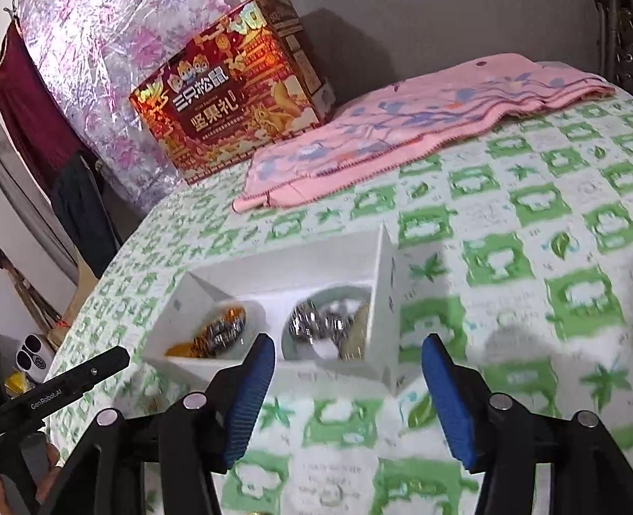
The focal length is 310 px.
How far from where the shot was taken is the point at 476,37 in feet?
1.57

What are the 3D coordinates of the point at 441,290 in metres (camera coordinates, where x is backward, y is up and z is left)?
(-0.182, -0.020, -0.077)

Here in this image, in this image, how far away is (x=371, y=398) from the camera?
0.15m

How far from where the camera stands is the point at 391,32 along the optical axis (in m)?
0.53

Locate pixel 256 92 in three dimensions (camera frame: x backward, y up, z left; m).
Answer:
(-0.509, 0.298, 0.116)

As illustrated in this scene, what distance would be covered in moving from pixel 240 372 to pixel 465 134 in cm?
31.2

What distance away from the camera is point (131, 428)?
0.07 meters

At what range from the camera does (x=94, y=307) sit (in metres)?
0.46

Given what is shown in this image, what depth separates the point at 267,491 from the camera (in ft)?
0.45

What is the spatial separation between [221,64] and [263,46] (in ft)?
0.30

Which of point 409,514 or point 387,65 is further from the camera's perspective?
point 387,65

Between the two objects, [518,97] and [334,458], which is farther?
[518,97]

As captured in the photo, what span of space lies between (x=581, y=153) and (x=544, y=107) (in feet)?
0.35

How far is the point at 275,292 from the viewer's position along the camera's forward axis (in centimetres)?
25.6

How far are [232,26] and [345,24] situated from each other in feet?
0.87

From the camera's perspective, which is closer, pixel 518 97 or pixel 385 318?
pixel 385 318

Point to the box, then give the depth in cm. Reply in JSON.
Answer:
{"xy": [299, 260], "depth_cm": 22.4}

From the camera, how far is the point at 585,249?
0.14 metres
